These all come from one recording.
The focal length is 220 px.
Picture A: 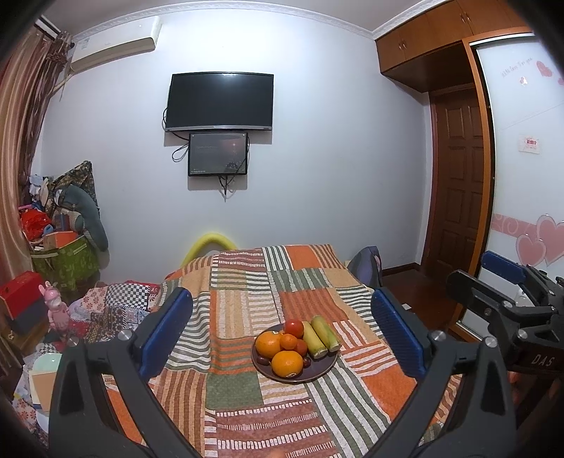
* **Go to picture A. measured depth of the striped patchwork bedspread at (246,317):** 0.57 m
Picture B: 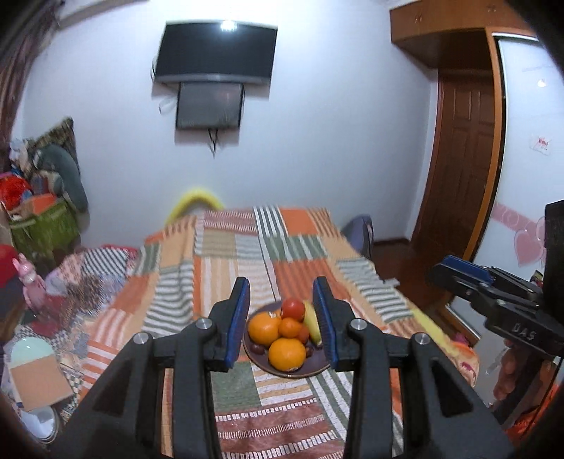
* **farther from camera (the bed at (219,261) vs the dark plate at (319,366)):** The bed
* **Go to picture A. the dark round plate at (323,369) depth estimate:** 0.37 m
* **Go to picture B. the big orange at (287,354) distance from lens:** 0.31 m
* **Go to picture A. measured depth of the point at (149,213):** 1.32 m
